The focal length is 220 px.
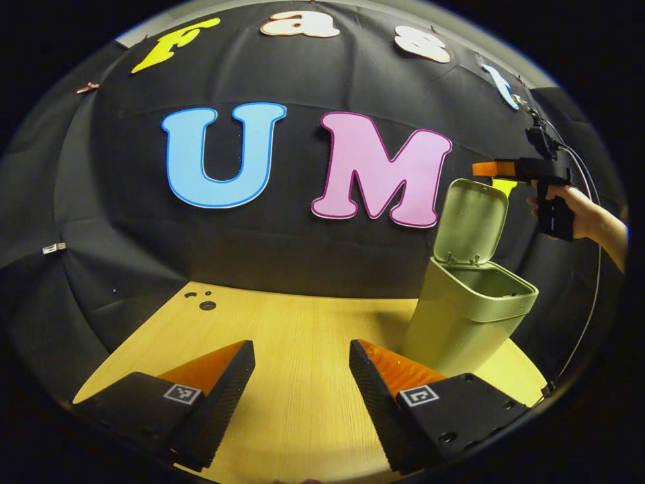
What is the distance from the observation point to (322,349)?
454mm

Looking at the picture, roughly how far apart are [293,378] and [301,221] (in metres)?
0.419

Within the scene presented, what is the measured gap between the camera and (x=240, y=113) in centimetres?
39.8

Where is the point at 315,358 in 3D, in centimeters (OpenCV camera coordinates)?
(-1.0, 30.0, 42.3)

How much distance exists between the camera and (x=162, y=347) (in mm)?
350

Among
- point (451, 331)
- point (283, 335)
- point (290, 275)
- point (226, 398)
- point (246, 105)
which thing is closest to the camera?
point (226, 398)

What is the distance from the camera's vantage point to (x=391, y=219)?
54.5 cm

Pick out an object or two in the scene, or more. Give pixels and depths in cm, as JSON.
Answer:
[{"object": "desktop garbage bin", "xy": [467, 323], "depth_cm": 25.2}, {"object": "pale wooden table", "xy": [286, 349], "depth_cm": 44.1}]

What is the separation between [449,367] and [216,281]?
694 mm

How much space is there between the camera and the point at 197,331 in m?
0.442

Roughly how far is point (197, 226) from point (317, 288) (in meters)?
0.414

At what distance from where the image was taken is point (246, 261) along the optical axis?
1.940ft

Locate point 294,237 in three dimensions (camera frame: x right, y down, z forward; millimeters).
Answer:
(-73, -13, 559)

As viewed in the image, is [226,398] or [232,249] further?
[232,249]

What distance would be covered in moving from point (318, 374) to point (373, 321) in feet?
0.865

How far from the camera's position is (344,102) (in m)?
0.414

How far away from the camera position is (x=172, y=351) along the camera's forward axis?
35.0cm

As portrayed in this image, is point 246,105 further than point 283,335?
No
